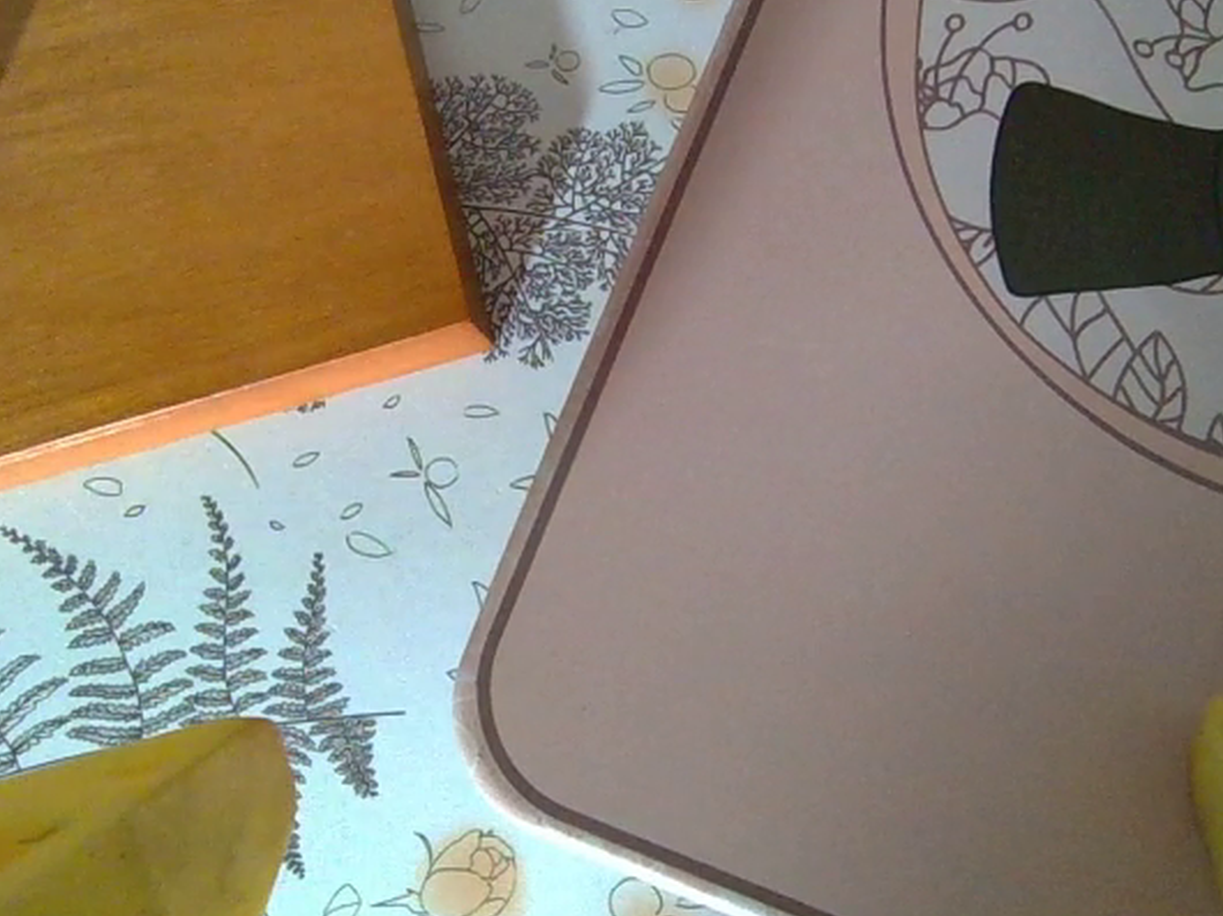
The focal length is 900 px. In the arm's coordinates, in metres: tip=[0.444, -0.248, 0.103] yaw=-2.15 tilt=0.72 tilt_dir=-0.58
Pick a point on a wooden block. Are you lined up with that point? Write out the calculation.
Wooden block: pixel (227, 245)
Going straight down, the gripper lands at: (736, 754)
Gap right in the image ≈ -0.102 m
Gap up in the image ≈ 0.094 m
Image right, in the arm's axes = (cos(yaw), sin(yaw)) = (cos(-2.15), sin(-2.15)) = (-0.547, -0.837)
Image up, in the arm's axes = (-sin(yaw), cos(yaw)) = (0.837, -0.547)
Move = gap right × image right + gap up × image up = -0.102 × (-0.547, -0.837) + 0.094 × (0.837, -0.547) = (0.134, 0.034) m
Target = tip + move = (0.444, -0.248) + (0.134, 0.034) = (0.578, -0.214) m
Length of the move = √(0.134² + 0.034²) = 0.138 m
Lined up (within 0.02 m)? 0.138 ≥ 0.02, so no
